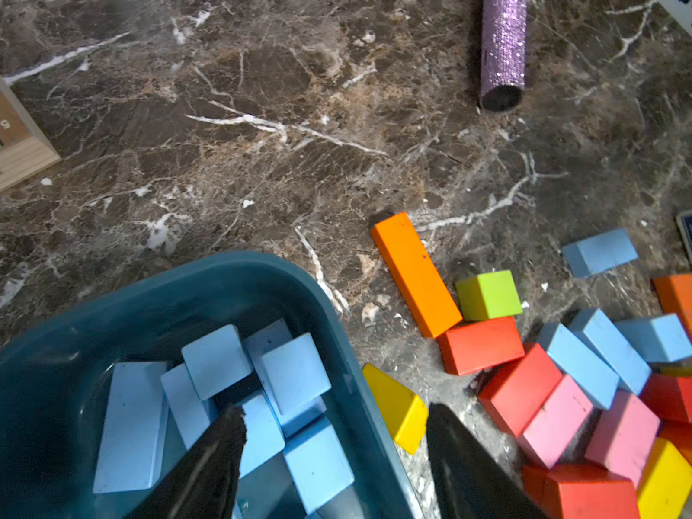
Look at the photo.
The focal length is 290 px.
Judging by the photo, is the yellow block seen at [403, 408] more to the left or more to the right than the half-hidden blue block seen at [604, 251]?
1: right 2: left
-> 2: left
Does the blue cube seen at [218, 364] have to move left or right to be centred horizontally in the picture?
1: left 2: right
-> 2: right
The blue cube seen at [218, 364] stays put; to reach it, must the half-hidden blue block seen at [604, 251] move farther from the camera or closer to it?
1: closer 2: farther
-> 1: closer
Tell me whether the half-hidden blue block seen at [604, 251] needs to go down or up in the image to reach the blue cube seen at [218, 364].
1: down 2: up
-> 1: down
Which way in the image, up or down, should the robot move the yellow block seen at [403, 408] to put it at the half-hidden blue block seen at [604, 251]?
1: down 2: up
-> 2: up
